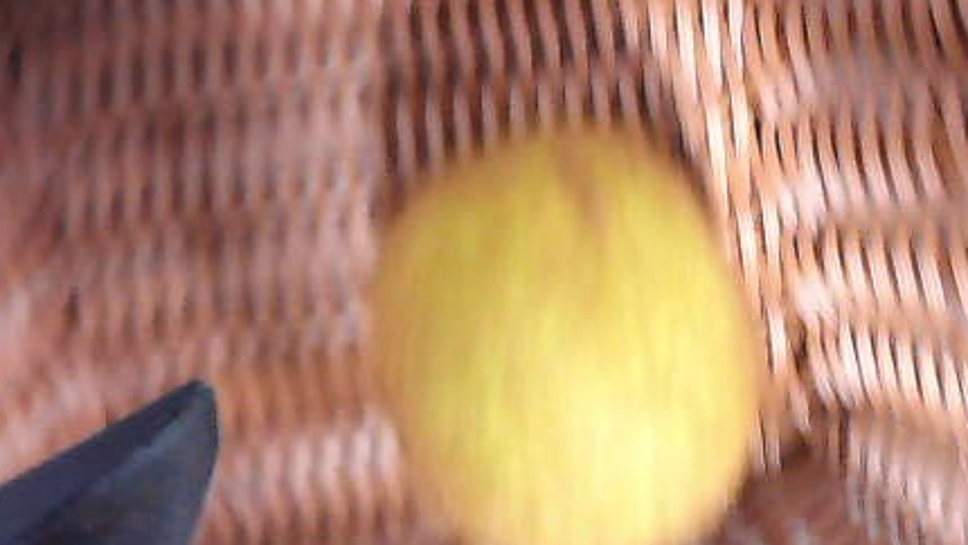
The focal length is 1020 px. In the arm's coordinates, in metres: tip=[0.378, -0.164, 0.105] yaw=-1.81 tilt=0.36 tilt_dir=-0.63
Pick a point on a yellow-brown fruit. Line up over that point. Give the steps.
Yellow-brown fruit: at (566, 363)
Spot straight below the gripper: (584, 361)
Error right in the image ≈ -0.003 m
Error up in the image ≈ 0.000 m
Image right, in the arm's axes = (cos(yaw), sin(yaw)) = (cos(-1.81), sin(-1.81)) = (-0.237, -0.972)
Image up, in the arm's axes = (-sin(yaw), cos(yaw)) = (0.972, -0.237)
Move = error right · image right + error up · image up = -0.003 · (-0.237, -0.972) + 0.000 · (0.972, -0.237) = (0.001, 0.003) m
New position = tip + move = (0.378, -0.164) + (0.001, 0.003) = (0.379, -0.161) m
Length of the move = √(0.001² + 0.003²) = 0.003 m
Lined up already (within 0.02 m)? 0.003 < 0.02, so yes
